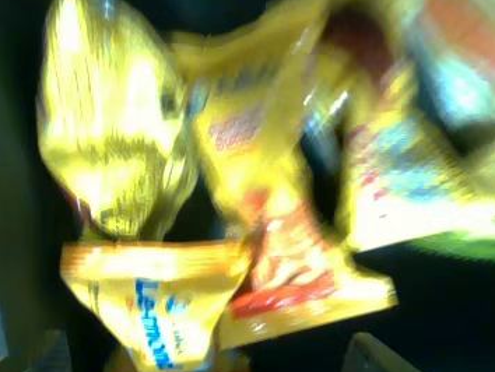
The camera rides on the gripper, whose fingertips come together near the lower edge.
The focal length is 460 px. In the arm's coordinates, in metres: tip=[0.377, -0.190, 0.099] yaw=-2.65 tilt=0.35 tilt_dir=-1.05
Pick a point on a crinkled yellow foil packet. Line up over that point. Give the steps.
Crinkled yellow foil packet: pixel (113, 125)
Going straight down, the gripper lands at: (202, 269)
Gap right in the picture: about -0.034 m
Gap up in the picture: about 0.051 m
Picture right, in the arm's axes = (cos(yaw), sin(yaw)) = (cos(-2.65), sin(-2.65)) = (-0.882, -0.472)
Picture up, in the arm's axes = (-sin(yaw), cos(yaw)) = (0.472, -0.882)
Move = gap right * picture right + gap up * picture up = -0.034 * (-0.882, -0.472) + 0.051 * (0.472, -0.882) = (0.054, -0.029) m
New position = tip + move = (0.377, -0.190) + (0.054, -0.029) = (0.431, -0.219) m
Length of the move = sqrt(0.054^2 + (-0.029)^2) = 0.061 m
Lined up already (within 0.02 m)? 0.061 >= 0.02, so no
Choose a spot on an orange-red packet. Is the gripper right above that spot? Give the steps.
Orange-red packet: pixel (281, 258)
Going straight down, the gripper lands at: (202, 269)
Gap right in the picture: about 0.027 m
Gap up in the picture: about 0.006 m
Picture right, in the arm's axes = (cos(yaw), sin(yaw)) = (cos(-2.65), sin(-2.65)) = (-0.882, -0.472)
Picture up, in the arm's axes = (-sin(yaw), cos(yaw)) = (0.472, -0.882)
Move = gap right * picture right + gap up * picture up = 0.027 * (-0.882, -0.472) + 0.006 * (0.472, -0.882) = (-0.021, -0.018) m
New position = tip + move = (0.377, -0.190) + (-0.021, -0.018) = (0.356, -0.208) m
Length of the move = sqrt((-0.021)^2 + (-0.018)^2) = 0.028 m
Lined up (within 0.02 m)? 0.028 >= 0.02, so no
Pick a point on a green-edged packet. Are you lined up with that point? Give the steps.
Green-edged packet: pixel (473, 125)
Going straight down, the gripper lands at: (202, 269)
Gap right in the picture: about 0.102 m
Gap up in the picture: about 0.052 m
Picture right, in the arm's axes = (cos(yaw), sin(yaw)) = (cos(-2.65), sin(-2.65)) = (-0.882, -0.472)
Picture up, in the arm's axes = (-sin(yaw), cos(yaw)) = (0.472, -0.882)
Move = gap right * picture right + gap up * picture up = 0.102 * (-0.882, -0.472) + 0.052 * (0.472, -0.882) = (-0.065, -0.094) m
New position = tip + move = (0.377, -0.190) + (-0.065, -0.094) = (0.312, -0.284) m
Length of the move = sqrt((-0.065)^2 + (-0.094)^2) = 0.114 m
Lined up (within 0.02 m)? 0.114 >= 0.02, so no
